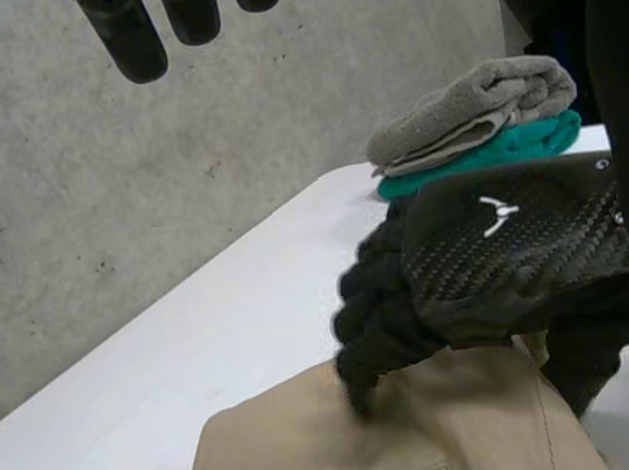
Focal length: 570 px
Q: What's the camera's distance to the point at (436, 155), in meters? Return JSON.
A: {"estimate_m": 0.628}
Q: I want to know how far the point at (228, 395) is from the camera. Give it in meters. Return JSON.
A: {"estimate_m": 0.472}
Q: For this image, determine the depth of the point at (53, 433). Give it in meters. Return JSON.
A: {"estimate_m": 0.537}
